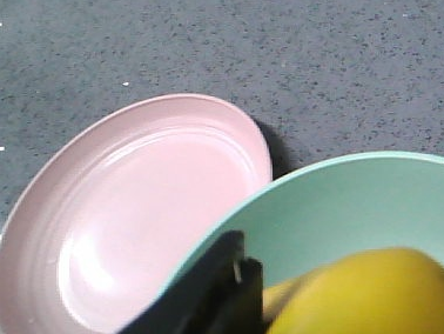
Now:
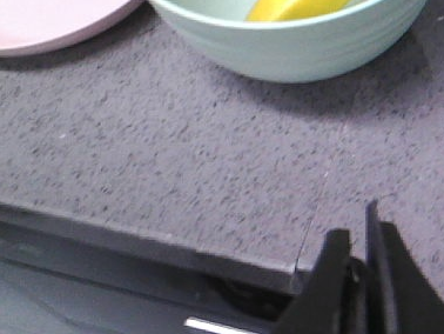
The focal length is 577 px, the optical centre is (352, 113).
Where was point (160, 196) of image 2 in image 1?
out of view
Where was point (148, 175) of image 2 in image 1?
out of view
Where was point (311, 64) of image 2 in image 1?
out of view
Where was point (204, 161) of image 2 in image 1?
out of view
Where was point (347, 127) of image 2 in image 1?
out of view
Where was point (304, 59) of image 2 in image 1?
out of view
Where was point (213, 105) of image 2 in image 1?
out of view
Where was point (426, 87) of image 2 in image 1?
out of view
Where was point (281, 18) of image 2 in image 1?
out of view
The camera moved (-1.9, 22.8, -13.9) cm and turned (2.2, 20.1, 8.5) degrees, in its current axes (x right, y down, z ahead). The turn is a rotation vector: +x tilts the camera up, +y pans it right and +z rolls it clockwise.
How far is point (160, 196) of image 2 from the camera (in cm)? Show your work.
In image 1: out of view, so can't triangulate
Estimated depth ≈ 34.0 cm
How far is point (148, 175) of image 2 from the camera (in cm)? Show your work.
In image 1: out of view, so can't triangulate
Estimated depth ≈ 34.9 cm
